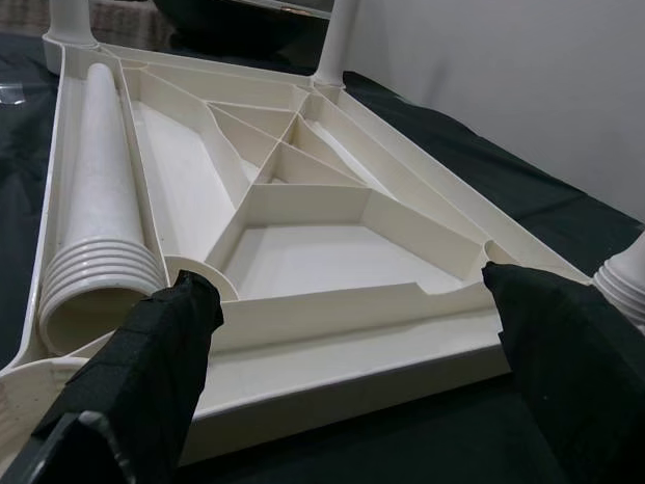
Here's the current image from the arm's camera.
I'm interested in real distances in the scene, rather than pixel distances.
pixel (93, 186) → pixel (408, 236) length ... 199mm
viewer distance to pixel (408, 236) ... 300mm
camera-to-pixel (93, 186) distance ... 229mm
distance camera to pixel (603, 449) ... 64mm
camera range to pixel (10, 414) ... 113mm
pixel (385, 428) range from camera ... 184mm
